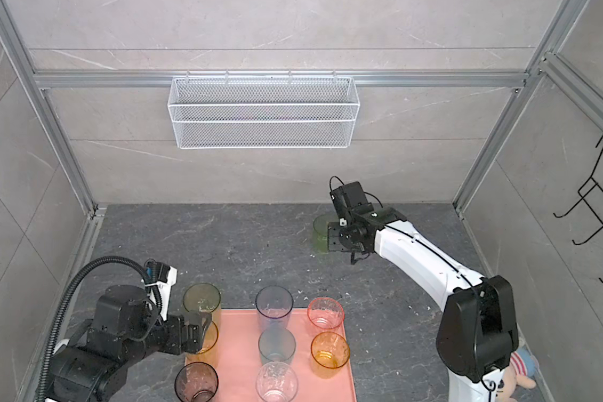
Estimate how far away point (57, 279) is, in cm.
109.6
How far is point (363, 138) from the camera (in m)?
1.092
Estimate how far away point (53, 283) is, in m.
1.089
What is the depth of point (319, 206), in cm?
123.4
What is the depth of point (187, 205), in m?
1.239
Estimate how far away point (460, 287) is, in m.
0.541
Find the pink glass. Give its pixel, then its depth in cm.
(326, 314), 95.7 cm
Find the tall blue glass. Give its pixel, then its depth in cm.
(274, 303), 88.0 cm
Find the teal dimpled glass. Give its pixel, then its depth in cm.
(276, 345), 89.7 cm
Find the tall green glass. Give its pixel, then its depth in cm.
(206, 297), 88.4 cm
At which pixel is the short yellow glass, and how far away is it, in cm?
(330, 352), 90.8 cm
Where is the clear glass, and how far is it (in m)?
(275, 388), 0.861 m
